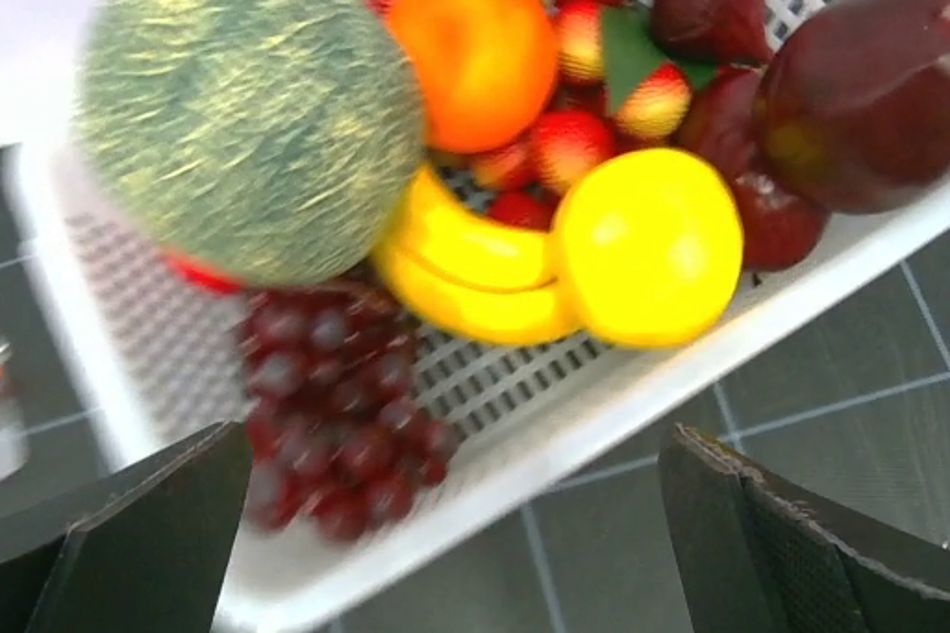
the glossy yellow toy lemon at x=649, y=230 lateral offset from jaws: right 6.8 centimetres
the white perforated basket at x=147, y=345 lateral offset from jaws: left 13.0 centimetres
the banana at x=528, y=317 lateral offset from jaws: right 2.9 centimetres
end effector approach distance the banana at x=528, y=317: 12.6 centimetres
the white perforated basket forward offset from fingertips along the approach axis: 11.5 centimetres
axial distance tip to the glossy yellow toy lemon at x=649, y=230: 11.8 centimetres
